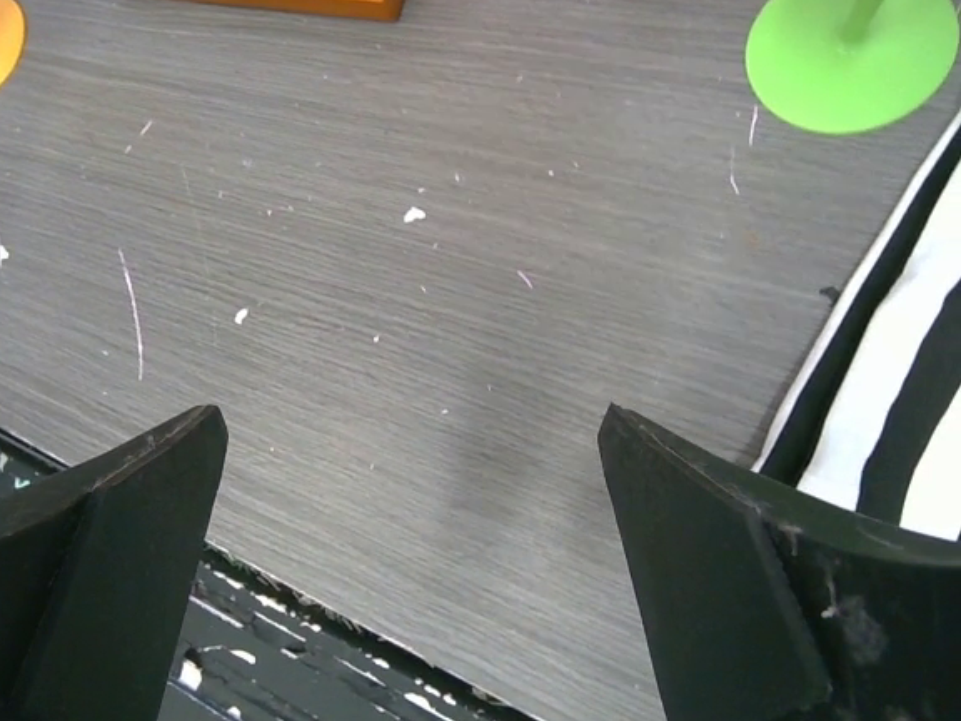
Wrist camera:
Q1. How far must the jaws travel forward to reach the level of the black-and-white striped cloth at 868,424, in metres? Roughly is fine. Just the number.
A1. 0.05

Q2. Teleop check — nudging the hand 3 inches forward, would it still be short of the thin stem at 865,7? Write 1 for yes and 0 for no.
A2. 1

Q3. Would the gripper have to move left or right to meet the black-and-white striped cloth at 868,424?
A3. right

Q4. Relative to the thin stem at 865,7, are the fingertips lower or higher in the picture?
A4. lower

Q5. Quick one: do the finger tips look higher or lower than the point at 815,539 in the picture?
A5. higher

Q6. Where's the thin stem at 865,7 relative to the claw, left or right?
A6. right

